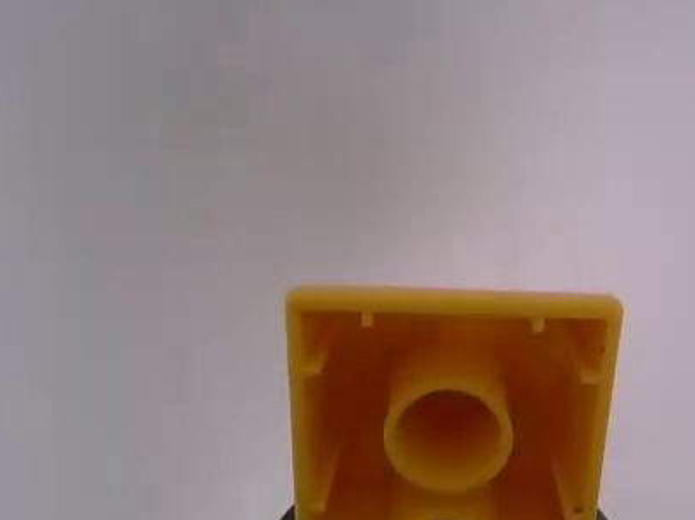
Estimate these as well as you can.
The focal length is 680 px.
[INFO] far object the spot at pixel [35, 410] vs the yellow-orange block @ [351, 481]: The spot at pixel [35, 410]
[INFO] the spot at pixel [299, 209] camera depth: 0.18 m
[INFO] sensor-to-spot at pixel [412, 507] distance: 0.07 m
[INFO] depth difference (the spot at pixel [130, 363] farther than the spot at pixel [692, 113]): 0.03 m
